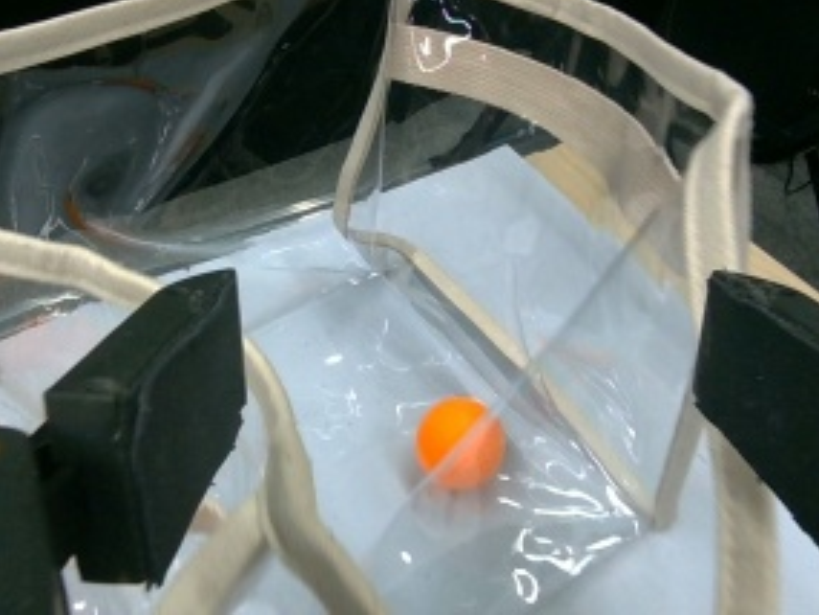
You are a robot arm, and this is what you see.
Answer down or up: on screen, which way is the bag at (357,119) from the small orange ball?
up
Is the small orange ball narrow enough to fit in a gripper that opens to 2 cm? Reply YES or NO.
NO
